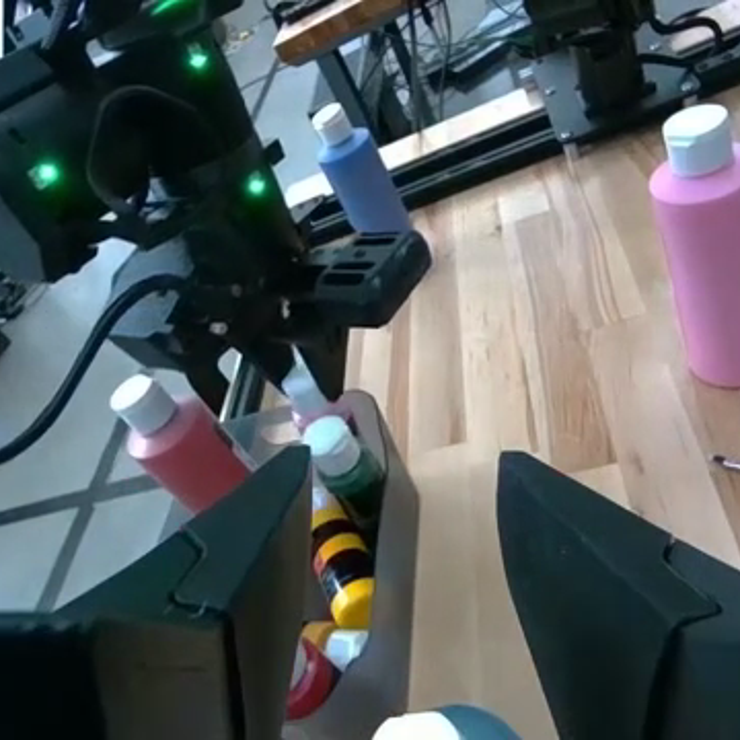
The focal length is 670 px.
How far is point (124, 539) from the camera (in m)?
1.929
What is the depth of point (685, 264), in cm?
34.1
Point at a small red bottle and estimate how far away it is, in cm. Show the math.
Position in the image: (181, 449)
Opposite edges: (145, 470), (206, 409)
Span in the image = √((206 − 145)² + (470 − 409)²) = 86 px
Real span ≈ 4.5 cm
Depth = focal length × real span / span in the image = 670 × 4.5 / 86 = 35.1 cm
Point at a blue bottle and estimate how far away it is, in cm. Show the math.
Position in the image: (354, 171)
Opposite edges: (331, 186), (380, 162)
Span in the image = √((380 − 331)² + (186 − 162)²) = 55 px
Real span ≈ 4.7 cm
Depth = focal length × real span / span in the image = 670 × 4.7 / 55 = 57.3 cm
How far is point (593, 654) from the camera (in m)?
0.074
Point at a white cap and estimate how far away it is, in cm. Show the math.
Position in the image: (697, 130)
Opposite edges: (693, 108), (704, 173)
Span in the image = √((704 − 693)² + (173 − 108)²) = 66 px
Real span ≈ 3.0 cm
Depth = focal length × real span / span in the image = 670 × 3.0 / 66 = 30.5 cm
